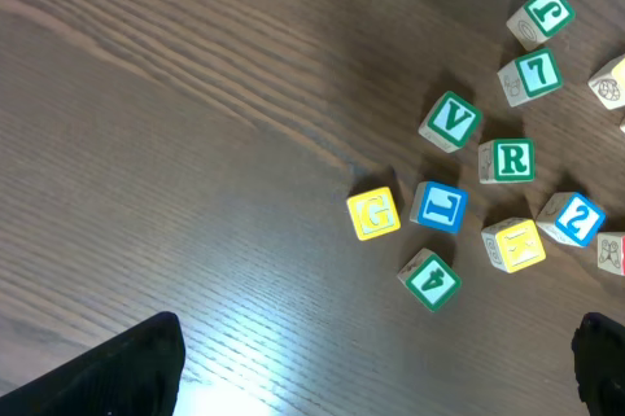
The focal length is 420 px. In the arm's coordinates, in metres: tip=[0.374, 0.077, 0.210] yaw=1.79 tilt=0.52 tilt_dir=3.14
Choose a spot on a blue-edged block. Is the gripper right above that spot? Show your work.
Blue-edged block: at (440, 202)
Spot straight below the gripper: (337, 249)
Offset right in the picture ~ 0.069 m
Offset up in the picture ~ 0.035 m
Picture right, in the arm's axes = (cos(yaw), sin(yaw)) = (cos(1.79), sin(1.79)) = (-0.217, 0.976)
Picture up, in the arm's axes = (-sin(yaw), cos(yaw)) = (-0.976, -0.217)
Move = offset right * picture right + offset up * picture up = 0.069 * (-0.217, 0.976) + 0.035 * (-0.976, -0.217) = (-0.049, 0.060) m
Target = tip + move = (0.374, 0.077) + (-0.049, 0.060) = (0.325, 0.137) m
Length of the move = sqrt((-0.049)**2 + 0.060**2) = 0.077 m
Lined up (within 0.02 m)? 0.077 >= 0.02, so no
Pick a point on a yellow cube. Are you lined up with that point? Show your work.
Yellow cube: at (374, 213)
Spot straight below the gripper: (337, 249)
Offset right in the picture ~ 0.024 m
Offset up in the picture ~ 0.028 m
Picture right, in the arm's axes = (cos(yaw), sin(yaw)) = (cos(1.79), sin(1.79)) = (-0.217, 0.976)
Picture up, in the arm's axes = (-sin(yaw), cos(yaw)) = (-0.976, -0.217)
Move = offset right * picture right + offset up * picture up = 0.024 * (-0.217, 0.976) + 0.028 * (-0.976, -0.217) = (-0.033, 0.017) m
Target = tip + move = (0.374, 0.077) + (-0.033, 0.017) = (0.341, 0.094) m
Length of the move = sqrt((-0.033)**2 + 0.017**2) = 0.037 m
Lined up (within 0.02 m)? 0.037 >= 0.02, so no
